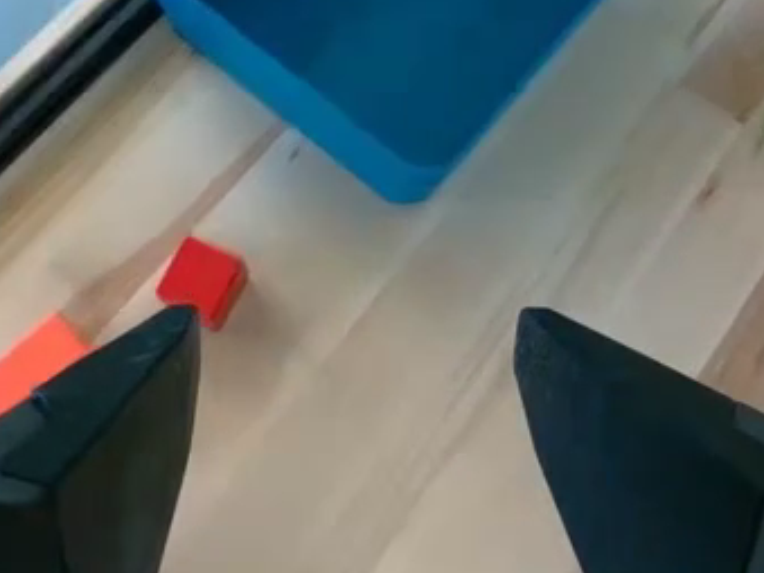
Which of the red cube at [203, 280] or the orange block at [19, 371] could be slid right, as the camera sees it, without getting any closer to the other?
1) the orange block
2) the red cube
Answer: 2
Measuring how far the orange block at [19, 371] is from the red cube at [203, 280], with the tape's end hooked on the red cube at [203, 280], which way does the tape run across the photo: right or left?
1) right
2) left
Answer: 2
